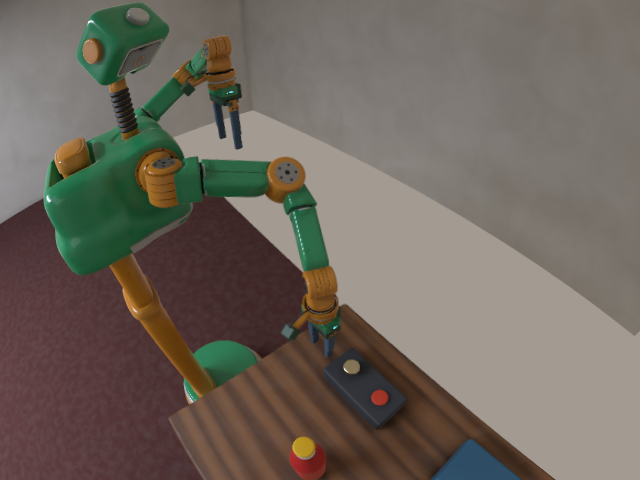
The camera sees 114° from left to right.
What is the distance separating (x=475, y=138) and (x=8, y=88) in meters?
4.414

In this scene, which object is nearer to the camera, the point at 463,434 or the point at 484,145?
the point at 463,434

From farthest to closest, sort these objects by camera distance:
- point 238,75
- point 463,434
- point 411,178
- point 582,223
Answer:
point 238,75
point 411,178
point 582,223
point 463,434

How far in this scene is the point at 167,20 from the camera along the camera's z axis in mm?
2803

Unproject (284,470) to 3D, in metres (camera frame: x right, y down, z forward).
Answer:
(-0.072, 0.466, 0.534)

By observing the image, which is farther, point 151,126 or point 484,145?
point 484,145

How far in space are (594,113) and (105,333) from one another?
3.130 m

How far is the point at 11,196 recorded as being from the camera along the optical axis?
8.255 feet

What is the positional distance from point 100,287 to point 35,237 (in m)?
1.377

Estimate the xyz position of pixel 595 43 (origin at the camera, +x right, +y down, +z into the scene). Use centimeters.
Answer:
(145.8, -104.0, 103.0)

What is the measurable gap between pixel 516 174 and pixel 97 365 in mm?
2859

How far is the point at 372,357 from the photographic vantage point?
0.733 m

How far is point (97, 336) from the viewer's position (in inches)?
62.55

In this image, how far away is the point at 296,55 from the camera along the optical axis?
300.7 centimetres

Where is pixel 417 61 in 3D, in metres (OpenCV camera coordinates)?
(0.709, -1.298, 2.027)

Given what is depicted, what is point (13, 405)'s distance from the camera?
113.7 centimetres

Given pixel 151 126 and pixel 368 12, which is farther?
pixel 368 12

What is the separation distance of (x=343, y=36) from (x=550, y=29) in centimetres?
173.7

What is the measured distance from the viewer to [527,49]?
4.514 feet

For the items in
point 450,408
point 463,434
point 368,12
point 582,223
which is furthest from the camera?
point 368,12

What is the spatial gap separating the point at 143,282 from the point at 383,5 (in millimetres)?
2428

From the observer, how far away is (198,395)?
3.822ft

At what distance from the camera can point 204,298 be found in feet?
6.025
